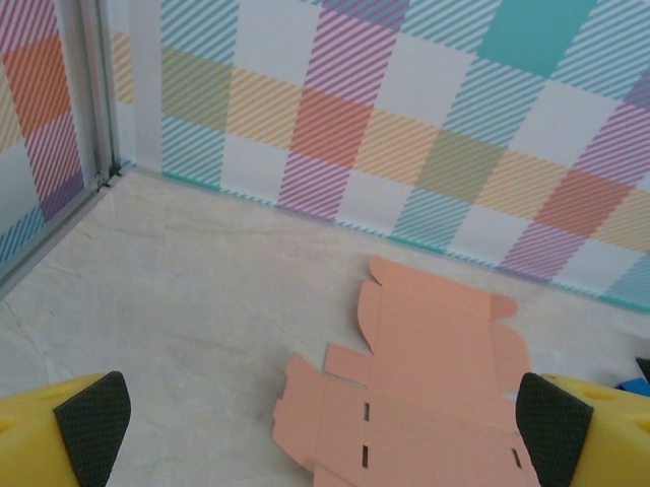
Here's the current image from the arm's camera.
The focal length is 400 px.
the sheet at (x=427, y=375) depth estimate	16.4 in
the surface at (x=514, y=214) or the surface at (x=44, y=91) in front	the surface at (x=44, y=91)
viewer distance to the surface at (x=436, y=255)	22.7 in
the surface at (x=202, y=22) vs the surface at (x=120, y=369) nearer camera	the surface at (x=120, y=369)
